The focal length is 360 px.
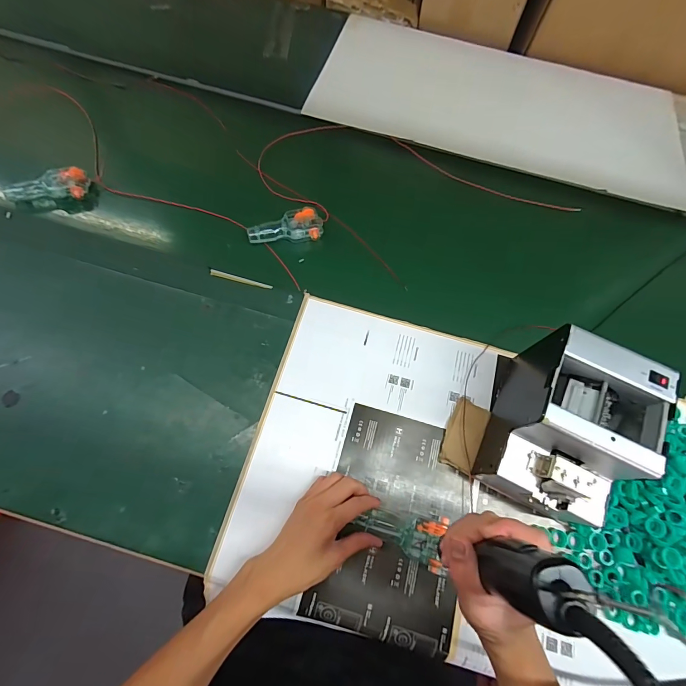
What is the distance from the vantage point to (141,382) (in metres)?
0.500

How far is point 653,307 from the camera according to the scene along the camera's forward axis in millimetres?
807

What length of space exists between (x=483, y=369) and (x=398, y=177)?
1.784 ft

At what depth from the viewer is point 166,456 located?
470 mm

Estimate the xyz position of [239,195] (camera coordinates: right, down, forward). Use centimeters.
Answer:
(-22.6, -32.0, 77.5)

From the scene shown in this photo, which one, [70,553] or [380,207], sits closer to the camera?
[380,207]

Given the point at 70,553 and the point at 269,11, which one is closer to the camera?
the point at 269,11

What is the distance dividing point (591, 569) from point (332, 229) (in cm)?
61.2

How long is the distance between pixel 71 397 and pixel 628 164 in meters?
1.092

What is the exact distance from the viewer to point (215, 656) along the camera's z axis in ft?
1.175

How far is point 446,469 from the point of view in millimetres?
487

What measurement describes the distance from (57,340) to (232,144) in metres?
0.492

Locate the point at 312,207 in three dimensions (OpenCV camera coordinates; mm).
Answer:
(-53, -237, 624)

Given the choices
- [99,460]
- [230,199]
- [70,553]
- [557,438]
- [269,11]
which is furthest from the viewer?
[70,553]

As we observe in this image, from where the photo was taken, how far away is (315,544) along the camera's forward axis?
0.388 m

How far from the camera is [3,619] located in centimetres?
99.8

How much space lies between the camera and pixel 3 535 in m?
0.959

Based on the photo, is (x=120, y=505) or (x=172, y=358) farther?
(x=172, y=358)

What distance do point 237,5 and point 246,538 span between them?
1.142 metres

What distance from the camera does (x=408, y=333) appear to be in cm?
55.2

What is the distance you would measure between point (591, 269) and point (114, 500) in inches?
36.73

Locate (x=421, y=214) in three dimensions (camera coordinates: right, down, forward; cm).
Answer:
(19.2, -31.3, 86.8)

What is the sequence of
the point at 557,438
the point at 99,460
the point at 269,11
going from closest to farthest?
the point at 557,438 → the point at 99,460 → the point at 269,11
